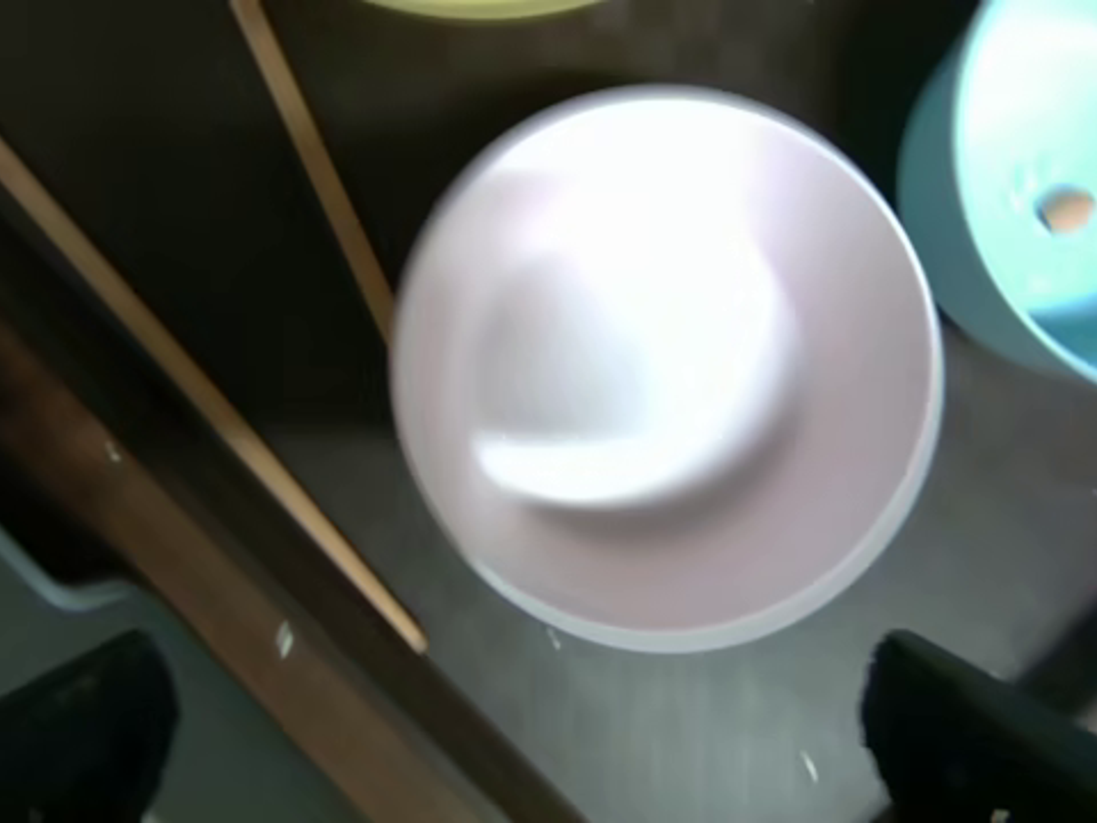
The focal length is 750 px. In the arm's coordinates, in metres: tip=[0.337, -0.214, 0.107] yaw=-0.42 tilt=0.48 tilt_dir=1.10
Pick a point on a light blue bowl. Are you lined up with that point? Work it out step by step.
Light blue bowl: pixel (1079, 94)
Where the gripper would land: (496, 578)
Gap right in the image ≈ 0.159 m
Gap up in the image ≈ 0.125 m
Image right, in the arm's axes = (cos(yaw), sin(yaw)) = (cos(-0.42), sin(-0.42)) = (0.913, -0.408)
Image up, in the arm's axes = (-sin(yaw), cos(yaw)) = (0.408, 0.913)
Move = gap right × image right + gap up × image up = 0.159 × (0.913, -0.408) + 0.125 × (0.408, 0.913) = (0.196, 0.049) m
New position = tip + move = (0.337, -0.214) + (0.196, 0.049) = (0.533, -0.165) m
Distance to move = √(0.196² + 0.049²) = 0.202 m
Lined up (within 0.02 m)? 0.202 ≥ 0.02, so no
